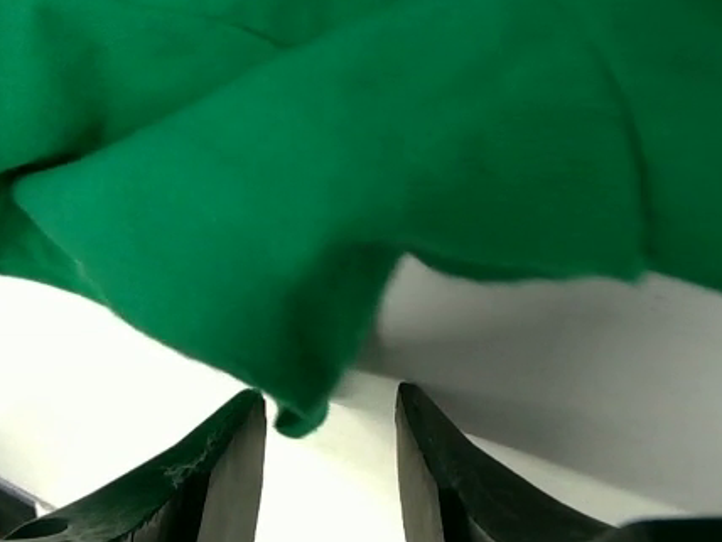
distance camera the green t-shirt at <317, 76>
[centimetres] Leave out the unit.
10.8
Give me the range from the camera to the spot at <9, 385>. [centimetres] Leave out the unit.
27.1
Is the spot at <662, 223> nearer to the point the photo was taken from than the spot at <280, 368>? Write 1 for yes and 0 for no.
1
The spot at <662, 223> is how far from the green t-shirt at <317, 76>? [centimetres] Leave out the unit.
5.7
60 cm: is the spot at <63, 372> farther than that from the camera? Write 1 for yes and 0 for no.
0
